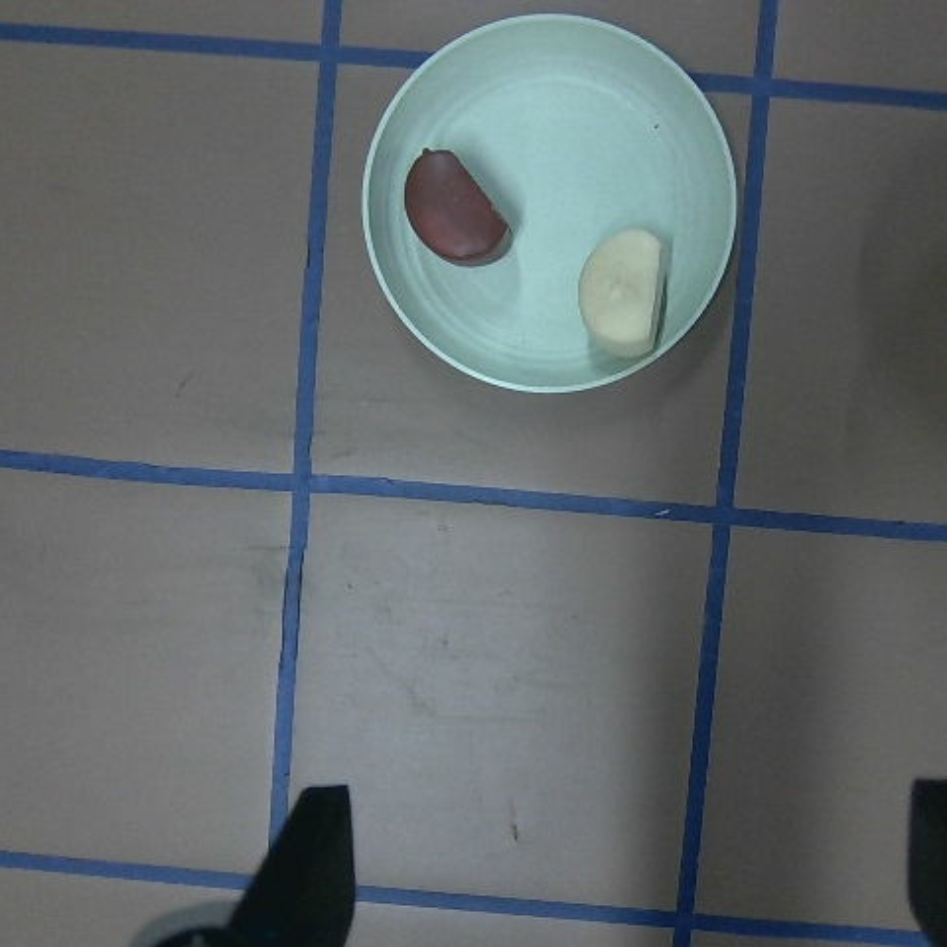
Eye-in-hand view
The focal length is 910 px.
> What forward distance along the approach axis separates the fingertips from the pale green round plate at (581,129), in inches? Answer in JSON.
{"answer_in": 14.6}
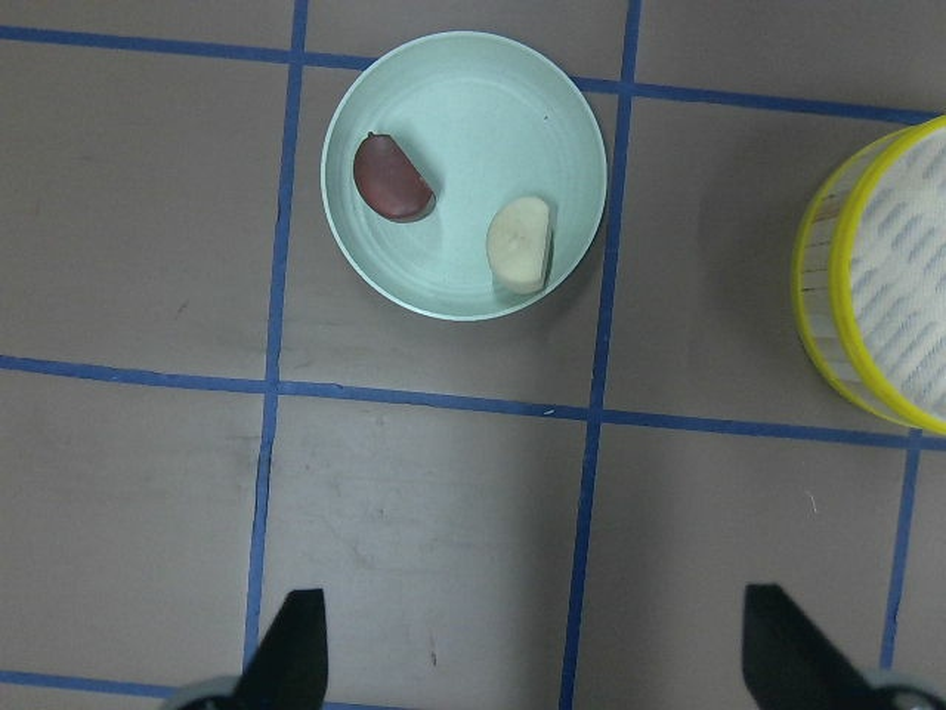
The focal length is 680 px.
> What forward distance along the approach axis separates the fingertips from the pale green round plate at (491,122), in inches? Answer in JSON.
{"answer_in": 13.8}
